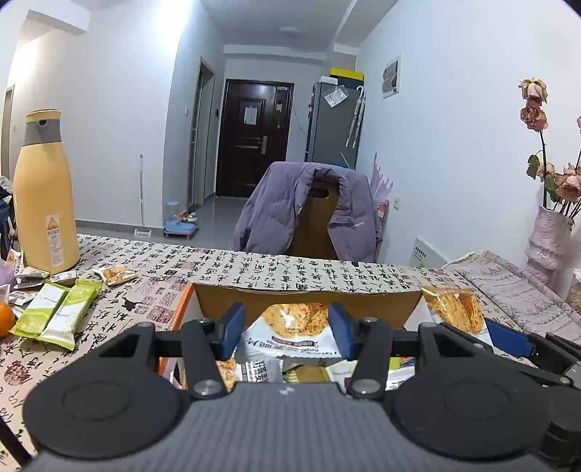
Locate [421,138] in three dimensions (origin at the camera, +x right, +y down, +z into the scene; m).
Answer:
(0.843, -0.653, 1.482)

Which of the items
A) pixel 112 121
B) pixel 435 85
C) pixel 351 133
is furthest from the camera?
pixel 351 133

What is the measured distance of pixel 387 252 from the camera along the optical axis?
1911mm

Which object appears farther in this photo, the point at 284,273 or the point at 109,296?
the point at 284,273

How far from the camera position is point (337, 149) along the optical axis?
2.88 meters

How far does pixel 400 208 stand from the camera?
1759mm

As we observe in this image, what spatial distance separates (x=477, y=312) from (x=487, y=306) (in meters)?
0.40

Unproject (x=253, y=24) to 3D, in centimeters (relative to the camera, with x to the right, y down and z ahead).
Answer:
(-46.5, -296.6, 280.8)

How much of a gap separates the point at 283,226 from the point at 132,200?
6.928 ft

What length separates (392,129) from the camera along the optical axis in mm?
1924

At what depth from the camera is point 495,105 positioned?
2.567 feet

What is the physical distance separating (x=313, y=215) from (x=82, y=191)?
2.71 m

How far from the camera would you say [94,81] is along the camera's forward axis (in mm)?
1956

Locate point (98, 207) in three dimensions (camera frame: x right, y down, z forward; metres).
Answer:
(-2.070, -0.378, 2.427)

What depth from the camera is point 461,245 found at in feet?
3.50

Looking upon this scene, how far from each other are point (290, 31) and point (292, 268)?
3835 mm

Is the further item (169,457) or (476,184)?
(476,184)

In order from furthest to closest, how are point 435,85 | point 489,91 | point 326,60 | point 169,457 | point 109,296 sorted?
point 326,60 > point 435,85 > point 489,91 > point 109,296 > point 169,457

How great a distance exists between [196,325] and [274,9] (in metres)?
3.61

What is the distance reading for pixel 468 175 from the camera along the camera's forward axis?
3.362ft

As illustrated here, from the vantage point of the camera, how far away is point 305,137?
442.8cm

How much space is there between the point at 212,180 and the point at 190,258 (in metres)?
4.27
